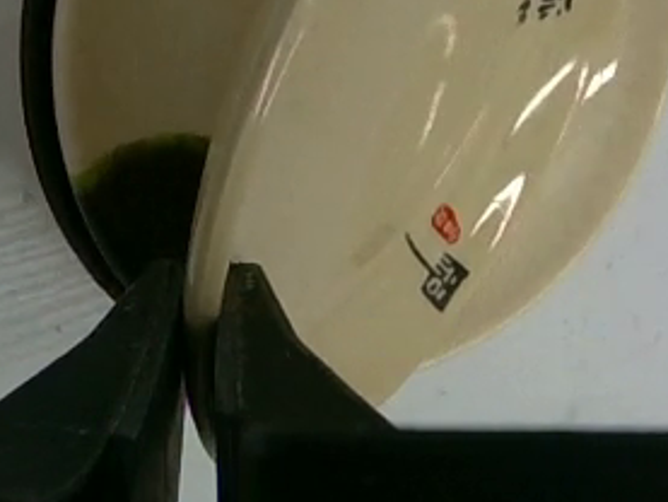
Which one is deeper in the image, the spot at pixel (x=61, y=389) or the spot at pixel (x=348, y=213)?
The spot at pixel (x=348, y=213)
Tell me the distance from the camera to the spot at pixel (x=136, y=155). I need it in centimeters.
17.6 centimeters
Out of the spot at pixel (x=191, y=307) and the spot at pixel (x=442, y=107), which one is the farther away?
The spot at pixel (x=442, y=107)
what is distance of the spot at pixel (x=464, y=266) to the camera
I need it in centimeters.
23.3 centimeters
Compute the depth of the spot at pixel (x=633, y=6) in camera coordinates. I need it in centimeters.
24.6 centimeters
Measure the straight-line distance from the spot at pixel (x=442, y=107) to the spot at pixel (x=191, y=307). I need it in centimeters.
11.4 centimeters
